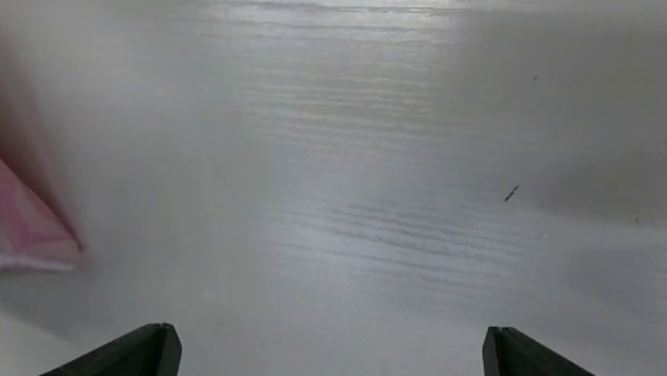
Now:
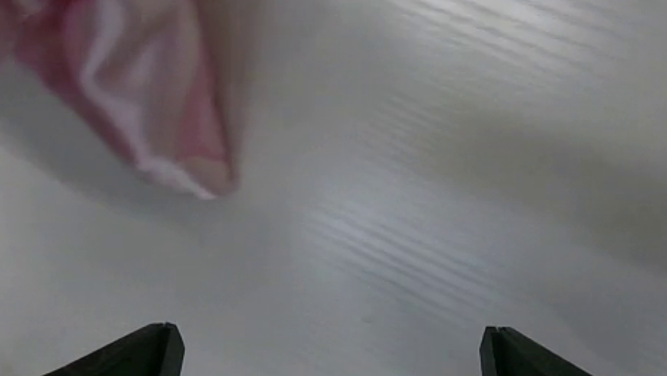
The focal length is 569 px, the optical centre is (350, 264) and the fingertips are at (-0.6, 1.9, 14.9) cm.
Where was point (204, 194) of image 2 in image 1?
[64, 267]
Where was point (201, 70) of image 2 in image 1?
[2, 178]
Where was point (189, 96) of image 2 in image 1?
[0, 201]
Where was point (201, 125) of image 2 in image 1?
[25, 219]
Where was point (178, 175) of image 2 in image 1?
[28, 263]
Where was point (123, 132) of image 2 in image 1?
out of view
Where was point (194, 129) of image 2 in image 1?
[20, 224]
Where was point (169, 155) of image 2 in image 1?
[8, 251]
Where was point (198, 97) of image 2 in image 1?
[11, 199]
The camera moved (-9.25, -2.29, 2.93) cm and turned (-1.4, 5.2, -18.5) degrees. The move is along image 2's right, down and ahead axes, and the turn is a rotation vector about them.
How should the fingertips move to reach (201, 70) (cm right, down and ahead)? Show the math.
In image 1: (2, 178)
Lens distortion: small
With the camera's turn undone = (2, 178) rotated by (1.4, -5.2, 18.5) degrees = (-23, 36)
Parallax in x = -23 - 201 = -224 px
Pixels from centre = -23 - 350 = -373 px
Depth = (focal length · move right - pixels from centre · move ahead) / parallax = (569 · (-9.25) - (-373) · 2.93) / (-224) = (-5263.25 - (-1092.89)) / (-224) = -4170.36 / (-224) = 18.6 cm
Right of the camera = (x - centre x) · depth / focal length = (201 - 350) · 18.6 / 569 = -4.9 cm
Down from the camera = (y - centre y) · depth / focal length = (70 - 264) · 18.6 / 569 = -6.3 cm
From the fingertips = (right, down, depth) - fingertips = (-4.9, -6.3, 18.6) - (-0.6, 1.9, 14.9) = (-4.3, -8.2, 3.7) cm
Between the fingers? no
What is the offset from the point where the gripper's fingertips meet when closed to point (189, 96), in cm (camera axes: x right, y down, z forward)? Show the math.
In image 1: (0, 201)
Lens distortion: small
With the camera's turn undone = (0, 201) rotated by (1.4, -5.2, 18.5) degrees = (-33, 59)
Parallax in x = -33 - 189 = -222 px
Pixels from centre = -33 - 350 = -383 px
Depth = (focal length · move right - pixels from centre · move ahead) / parallax = (569 · (-9.25) - (-383) · 2.93) / (-222) = (-5263.25 - (-1122.19)) / (-222) = -4141.06 / (-222) = 18.7 cm
Right of the camera = (x - centre x) · depth / focal length = (189 - 350) · 18.7 / 569 = -5.3 cm
Down from the camera = (y - centre y) · depth / focal length = (96 - 264) · 18.7 / 569 = -5.5 cm
From the fingertips = (right, down, depth) - fingertips = (-5.3, -5.5, 18.7) - (-0.6, 1.9, 14.9) = (-4.7, -7.4, 3.8) cm
Between the fingers? no
